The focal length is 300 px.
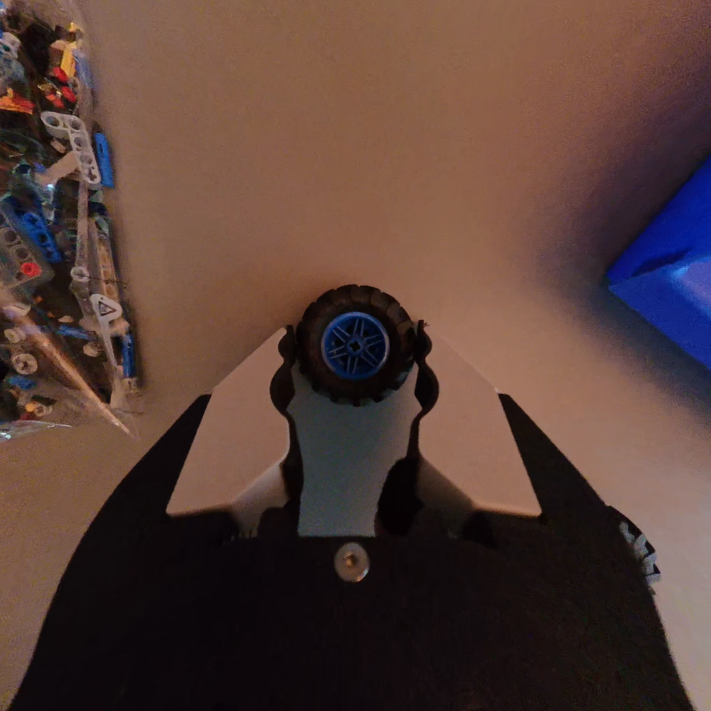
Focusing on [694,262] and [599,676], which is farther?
[694,262]

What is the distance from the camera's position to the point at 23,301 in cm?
14.7

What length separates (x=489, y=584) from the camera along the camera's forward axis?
4.7 centimetres

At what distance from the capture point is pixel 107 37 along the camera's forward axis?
159mm

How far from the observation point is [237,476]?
0.07m

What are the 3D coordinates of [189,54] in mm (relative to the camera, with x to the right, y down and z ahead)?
(-88, -159, 157)

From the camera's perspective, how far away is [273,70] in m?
0.16

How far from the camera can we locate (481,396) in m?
0.09

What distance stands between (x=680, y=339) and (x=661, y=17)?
15.6 centimetres

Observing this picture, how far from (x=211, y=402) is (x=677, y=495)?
23.3 cm

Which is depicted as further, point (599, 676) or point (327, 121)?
point (327, 121)

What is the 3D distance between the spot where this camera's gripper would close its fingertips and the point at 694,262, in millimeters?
127

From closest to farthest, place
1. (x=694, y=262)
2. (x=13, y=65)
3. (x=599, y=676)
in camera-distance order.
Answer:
(x=599, y=676)
(x=694, y=262)
(x=13, y=65)

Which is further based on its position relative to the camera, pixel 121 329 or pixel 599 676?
pixel 121 329

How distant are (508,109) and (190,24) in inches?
6.73

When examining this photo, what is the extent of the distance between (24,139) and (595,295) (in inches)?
11.54

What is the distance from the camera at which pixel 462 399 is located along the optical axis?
0.293 feet

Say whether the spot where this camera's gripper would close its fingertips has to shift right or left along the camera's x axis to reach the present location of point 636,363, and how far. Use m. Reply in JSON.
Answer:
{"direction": "right", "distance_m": 0.146}

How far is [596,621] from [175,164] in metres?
0.23

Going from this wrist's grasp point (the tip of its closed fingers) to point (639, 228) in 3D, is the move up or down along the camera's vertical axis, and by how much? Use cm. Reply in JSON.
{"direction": "up", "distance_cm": 5.0}

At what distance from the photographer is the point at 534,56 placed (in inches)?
5.86

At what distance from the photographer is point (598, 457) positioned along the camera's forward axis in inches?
6.30

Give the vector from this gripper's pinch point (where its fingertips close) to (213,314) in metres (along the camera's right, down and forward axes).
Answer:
(-0.080, -0.008, 0.014)

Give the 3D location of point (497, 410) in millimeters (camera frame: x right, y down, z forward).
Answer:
(41, 16, 85)

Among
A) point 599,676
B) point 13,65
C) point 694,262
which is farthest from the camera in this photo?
point 13,65

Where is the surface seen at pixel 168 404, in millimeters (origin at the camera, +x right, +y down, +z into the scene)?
(-108, 28, 172)

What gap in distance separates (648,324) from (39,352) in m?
0.31
